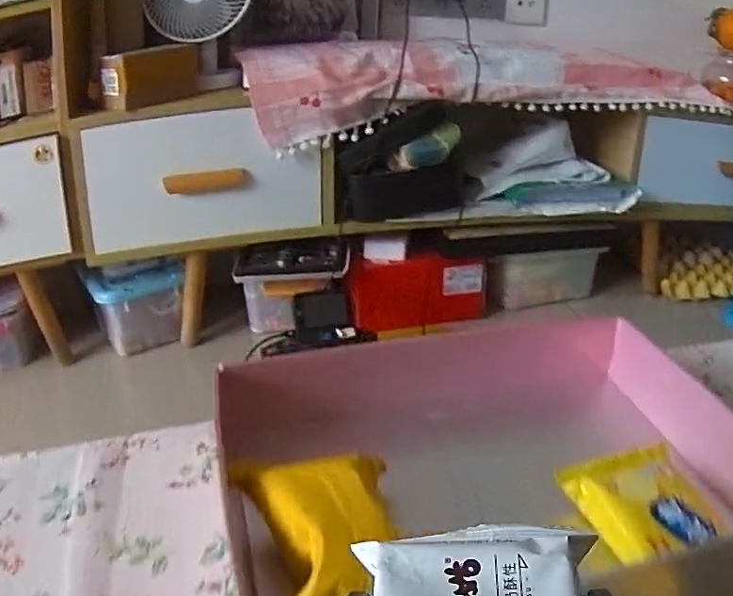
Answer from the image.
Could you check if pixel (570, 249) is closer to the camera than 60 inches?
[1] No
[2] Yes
2
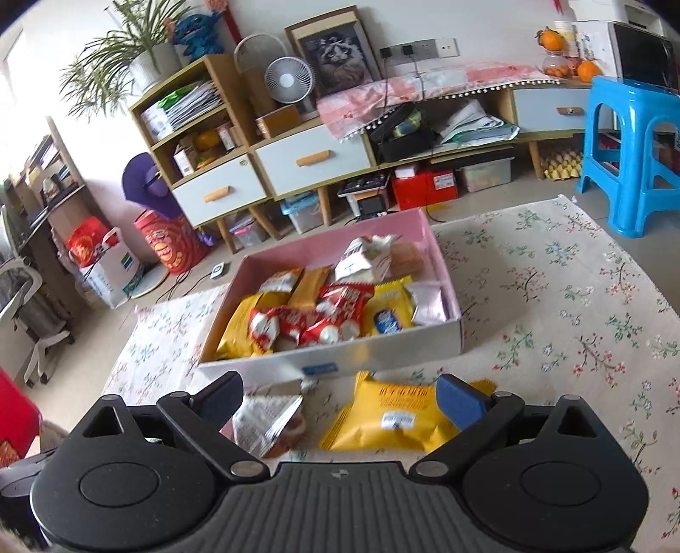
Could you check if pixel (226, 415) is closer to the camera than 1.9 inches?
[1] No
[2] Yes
1
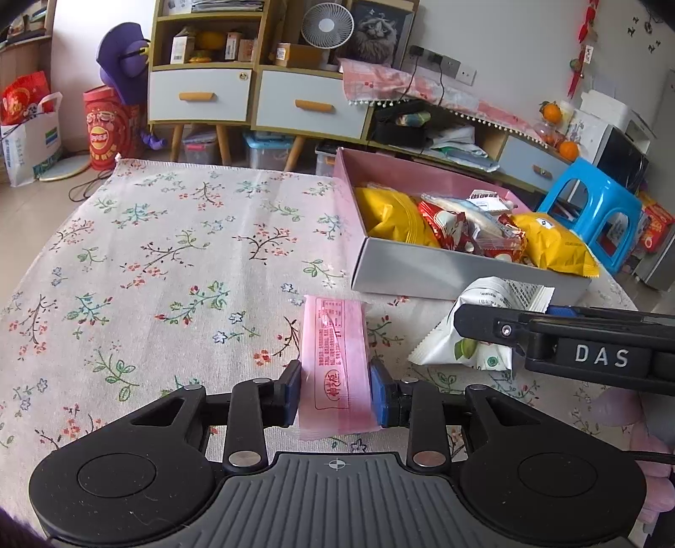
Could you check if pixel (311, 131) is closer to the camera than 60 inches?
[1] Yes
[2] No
1
